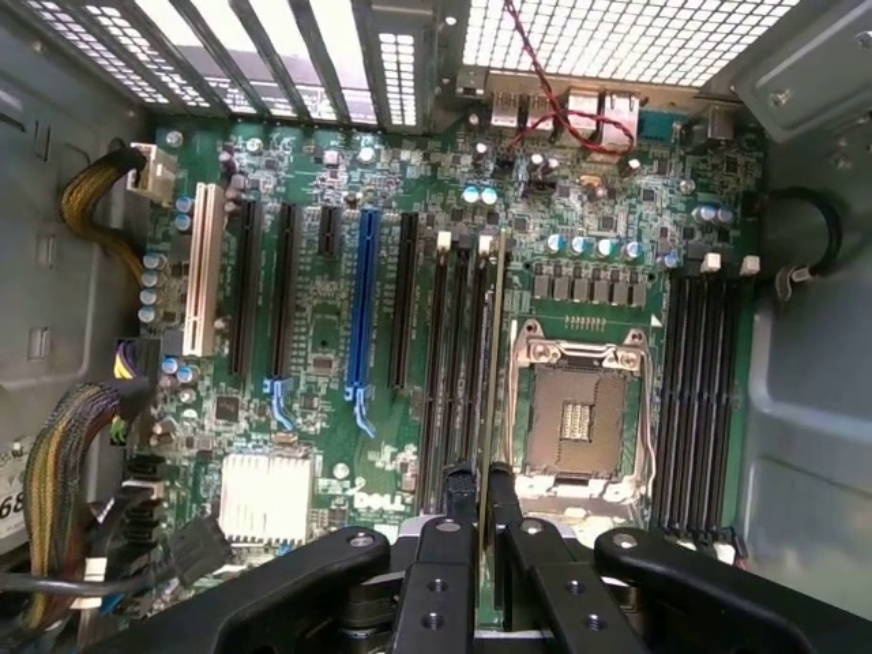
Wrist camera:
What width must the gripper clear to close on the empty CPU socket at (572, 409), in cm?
4.8 cm

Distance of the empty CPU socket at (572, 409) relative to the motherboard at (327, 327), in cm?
13.5 cm

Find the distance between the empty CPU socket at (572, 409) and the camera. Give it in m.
0.281 m

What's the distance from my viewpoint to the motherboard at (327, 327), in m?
0.279 m

